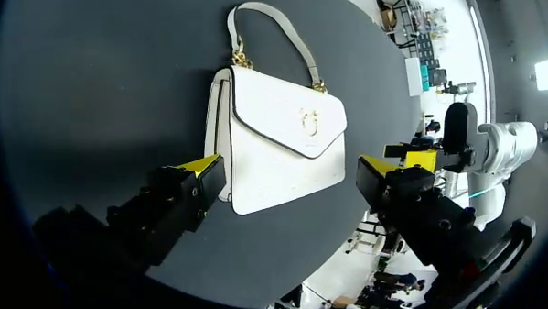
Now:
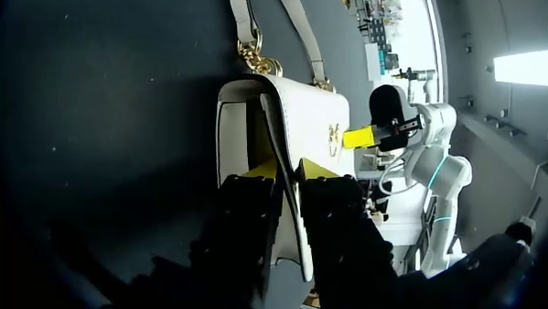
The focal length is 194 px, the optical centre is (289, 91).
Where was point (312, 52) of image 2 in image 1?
[307, 60]
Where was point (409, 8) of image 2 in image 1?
[454, 20]
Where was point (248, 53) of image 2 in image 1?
[236, 56]
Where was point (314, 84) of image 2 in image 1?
[312, 87]
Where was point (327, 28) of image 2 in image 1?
[340, 41]
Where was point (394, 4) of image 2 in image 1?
[439, 16]
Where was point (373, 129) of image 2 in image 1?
moved
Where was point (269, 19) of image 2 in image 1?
[264, 35]
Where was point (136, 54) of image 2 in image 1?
[169, 55]
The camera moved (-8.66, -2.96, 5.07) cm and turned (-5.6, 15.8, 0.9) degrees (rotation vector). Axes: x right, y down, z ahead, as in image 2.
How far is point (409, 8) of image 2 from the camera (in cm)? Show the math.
Same point in image 1: (454, 20)
Lens distortion: too large to triangulate
Depth by eye ≈ 477.3 cm
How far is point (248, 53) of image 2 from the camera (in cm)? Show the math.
Same point in image 1: (236, 56)
Lens distortion: small
Without the rotation = (236, 56) rotated by (5.6, -15.8, -0.9) degrees = (169, 31)
Shift in x = 169 - 248 = -79 px
Pixels from centre = 169 - 289 = -120 px
Depth = (focal length × move right - pixels from centre × move ahead) / shift = (194 × (-8.66) - (-120) × 5.07) / (-79) = (-1680.04 - (-608.4)) / (-79) = -1071.64 / (-79) = 13.6 cm
